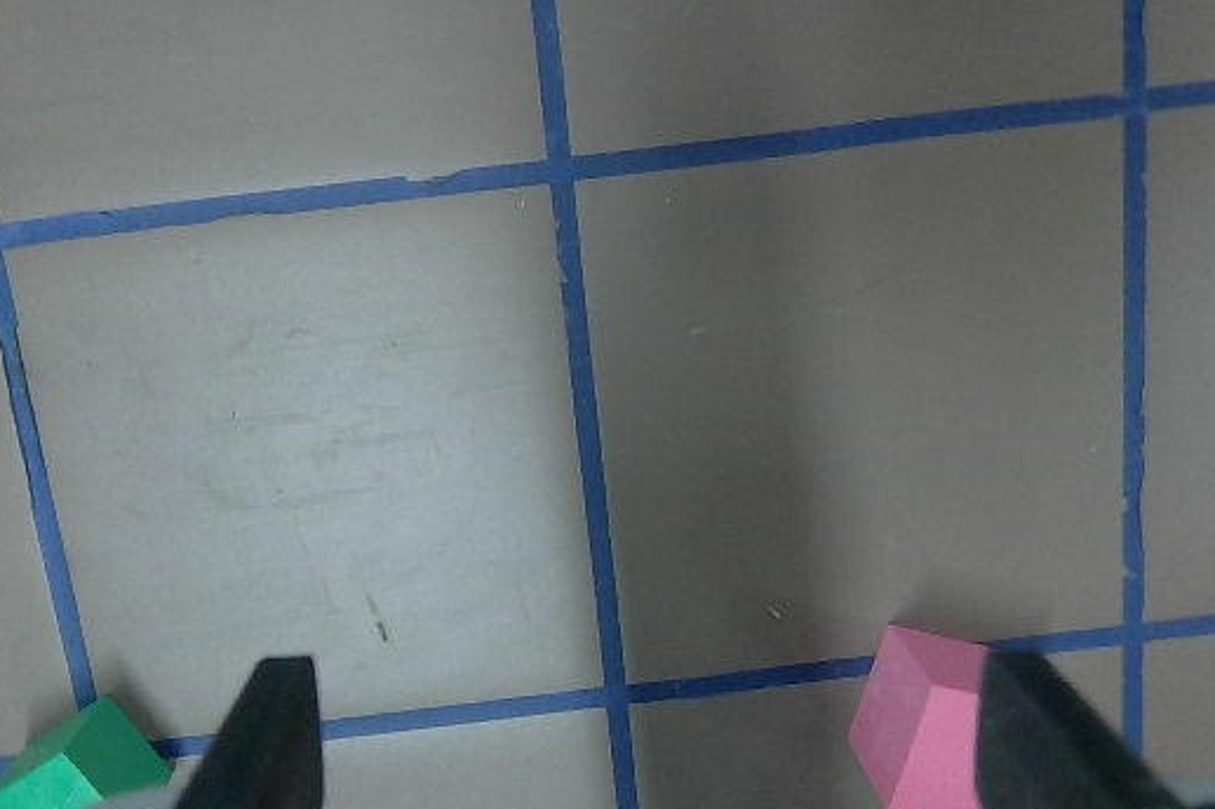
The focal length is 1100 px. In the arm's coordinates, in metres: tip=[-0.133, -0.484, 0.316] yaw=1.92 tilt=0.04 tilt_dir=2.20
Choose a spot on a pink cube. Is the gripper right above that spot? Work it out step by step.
Pink cube: pixel (924, 725)
Where the gripper would land: (581, 355)
Error right in the image ≈ 0.135 m
Error up in the image ≈ -0.145 m
Image right, in the arm's axes = (cos(yaw), sin(yaw)) = (cos(1.92), sin(1.92)) = (-0.342, 0.940)
Image up, in the arm's axes = (-sin(yaw), cos(yaw)) = (-0.940, -0.342)
Move = error right · image right + error up · image up = 0.135 · (-0.342, 0.940) + (-0.145) · (-0.940, -0.342) = (0.090, 0.176) m
Target = tip + move = (-0.133, -0.484) + (0.090, 0.176) = (-0.043, -0.308) m
Length of the move = √(0.090² + 0.176²) = 0.198 m
Lined up (within 0.02 m)? 0.198 ≥ 0.02, so no
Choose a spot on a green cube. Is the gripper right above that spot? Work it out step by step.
Green cube: pixel (71, 777)
Where the gripper would land: (581, 355)
Error right in the image ≈ -0.214 m
Error up in the image ≈ -0.165 m
Image right, in the arm's axes = (cos(yaw), sin(yaw)) = (cos(1.92), sin(1.92)) = (-0.342, 0.940)
Image up, in the arm's axes = (-sin(yaw), cos(yaw)) = (-0.940, -0.342)
Move = error right · image right + error up · image up = -0.214 · (-0.342, 0.940) + (-0.165) · (-0.940, -0.342) = (0.228, -0.145) m
Target = tip + move = (-0.133, -0.484) + (0.228, -0.145) = (0.095, -0.629) m
Length of the move = √(0.228² + (-0.145)²) = 0.270 m
Lined up (within 0.02 m)? 0.270 ≥ 0.02, so no
